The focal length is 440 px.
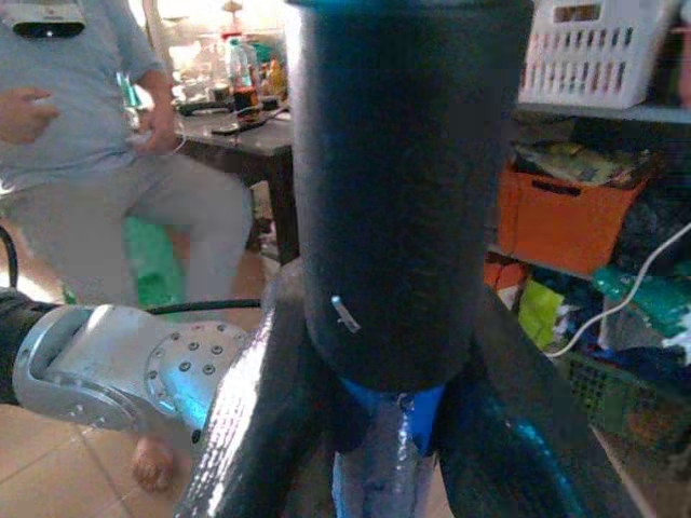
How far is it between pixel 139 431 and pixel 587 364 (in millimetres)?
1050

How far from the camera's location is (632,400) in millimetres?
983

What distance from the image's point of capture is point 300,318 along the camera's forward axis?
0.218 feet

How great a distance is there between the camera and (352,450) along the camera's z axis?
0.071 meters

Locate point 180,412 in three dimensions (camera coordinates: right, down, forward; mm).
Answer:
(-84, 81, 219)

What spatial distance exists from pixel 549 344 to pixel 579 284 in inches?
6.72

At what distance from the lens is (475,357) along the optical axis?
0.206ft

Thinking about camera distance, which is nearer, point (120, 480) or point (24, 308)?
point (24, 308)

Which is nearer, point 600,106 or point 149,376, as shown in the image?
point 149,376

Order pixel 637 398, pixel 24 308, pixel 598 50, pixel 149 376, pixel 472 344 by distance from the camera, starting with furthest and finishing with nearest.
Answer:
pixel 637 398 > pixel 598 50 > pixel 24 308 > pixel 149 376 > pixel 472 344

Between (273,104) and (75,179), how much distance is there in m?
0.574

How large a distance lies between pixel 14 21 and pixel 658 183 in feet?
4.477

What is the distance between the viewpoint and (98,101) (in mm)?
1029

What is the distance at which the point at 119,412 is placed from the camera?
9.09 inches

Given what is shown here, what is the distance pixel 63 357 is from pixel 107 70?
102.5 centimetres

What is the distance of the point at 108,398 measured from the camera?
0.751 feet

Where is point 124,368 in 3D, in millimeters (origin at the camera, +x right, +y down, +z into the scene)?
(-120, 63, 233)

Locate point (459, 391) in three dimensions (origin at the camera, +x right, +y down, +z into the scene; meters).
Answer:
(0.016, 0.020, 0.063)

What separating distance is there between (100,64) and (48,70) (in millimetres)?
114

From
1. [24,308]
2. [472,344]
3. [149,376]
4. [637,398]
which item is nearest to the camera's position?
[472,344]

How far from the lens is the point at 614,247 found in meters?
0.915

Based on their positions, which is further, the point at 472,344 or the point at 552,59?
the point at 552,59

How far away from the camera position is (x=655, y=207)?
0.853 m
